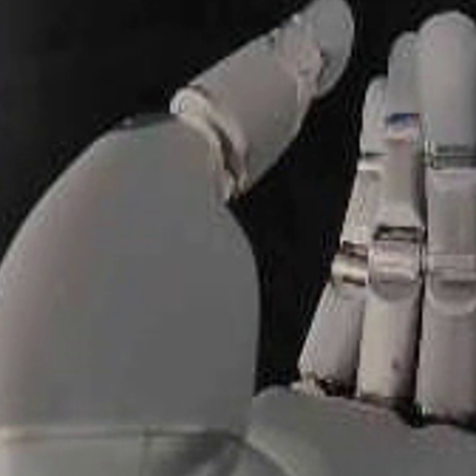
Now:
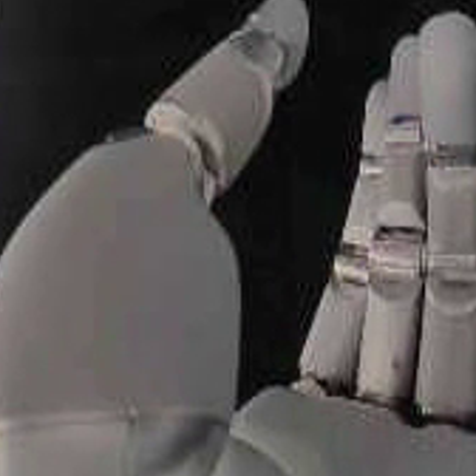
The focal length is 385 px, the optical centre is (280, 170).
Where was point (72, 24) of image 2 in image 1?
[66, 21]
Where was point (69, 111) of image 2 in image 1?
[66, 110]
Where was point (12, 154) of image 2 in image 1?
[11, 156]
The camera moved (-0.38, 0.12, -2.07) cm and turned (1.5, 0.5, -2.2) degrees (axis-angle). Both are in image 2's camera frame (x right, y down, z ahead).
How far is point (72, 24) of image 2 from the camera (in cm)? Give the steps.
Same point in image 1: (66, 21)
Lens distortion: too large to triangulate
Depth ≈ 115.3 cm
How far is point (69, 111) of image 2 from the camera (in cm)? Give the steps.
Same point in image 1: (66, 110)
Lens distortion: too large to triangulate
Depth ≈ 106.7 cm
